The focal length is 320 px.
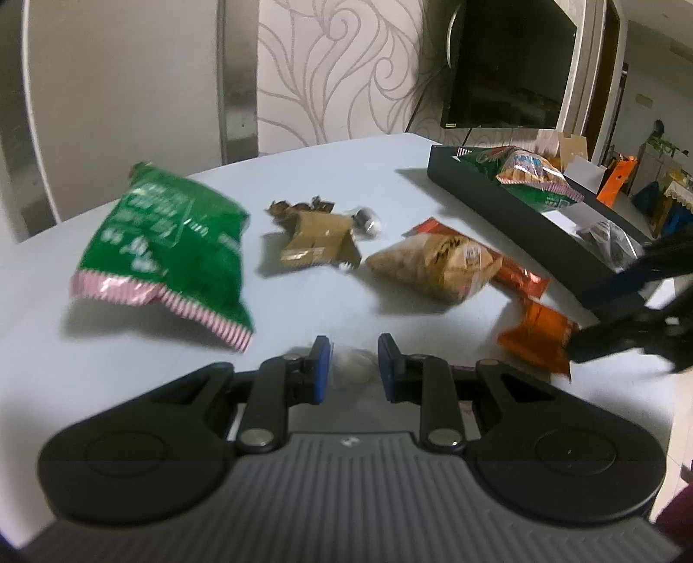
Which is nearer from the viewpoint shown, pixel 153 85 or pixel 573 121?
pixel 153 85

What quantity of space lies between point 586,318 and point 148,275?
0.30 meters

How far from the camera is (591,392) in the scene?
0.505ft

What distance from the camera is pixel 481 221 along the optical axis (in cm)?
31.2

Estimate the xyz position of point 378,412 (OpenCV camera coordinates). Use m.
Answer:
(0.013, 0.071, 0.147)

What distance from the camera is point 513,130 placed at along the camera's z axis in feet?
3.48

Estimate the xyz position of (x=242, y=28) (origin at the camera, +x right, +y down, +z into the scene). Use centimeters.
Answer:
(-15.0, -32.8, 33.0)

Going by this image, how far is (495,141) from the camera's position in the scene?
3.326 ft

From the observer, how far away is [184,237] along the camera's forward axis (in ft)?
0.48

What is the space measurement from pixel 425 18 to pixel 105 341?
80.2 centimetres

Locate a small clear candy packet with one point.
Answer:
(353, 362)

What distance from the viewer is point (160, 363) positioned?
0.506 feet

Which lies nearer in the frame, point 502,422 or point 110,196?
point 502,422

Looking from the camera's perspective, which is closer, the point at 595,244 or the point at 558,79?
the point at 595,244

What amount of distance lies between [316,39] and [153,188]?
480 mm

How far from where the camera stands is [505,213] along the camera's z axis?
11.30 inches

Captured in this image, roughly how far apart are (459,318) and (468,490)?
0.17 meters

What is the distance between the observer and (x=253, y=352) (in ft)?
0.56
